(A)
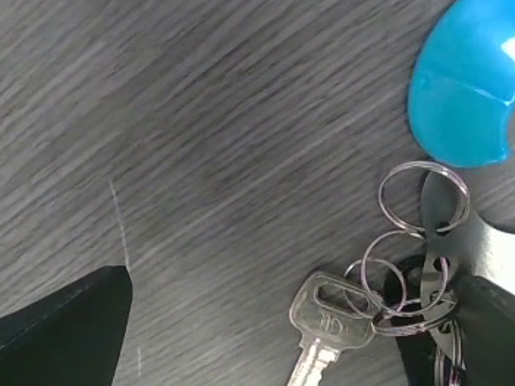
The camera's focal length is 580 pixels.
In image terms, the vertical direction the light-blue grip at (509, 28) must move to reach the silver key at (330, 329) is down.
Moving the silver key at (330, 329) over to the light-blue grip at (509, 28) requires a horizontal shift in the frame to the right.
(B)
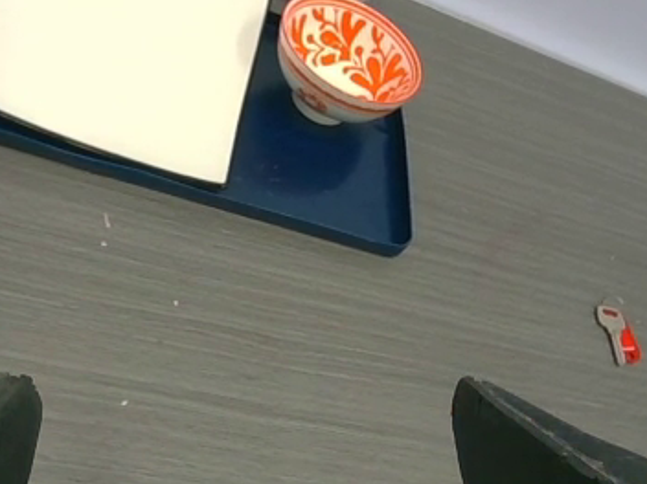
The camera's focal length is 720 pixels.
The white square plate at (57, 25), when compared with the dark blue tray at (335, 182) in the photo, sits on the left.
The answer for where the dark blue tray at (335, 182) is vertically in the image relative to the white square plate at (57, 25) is down.
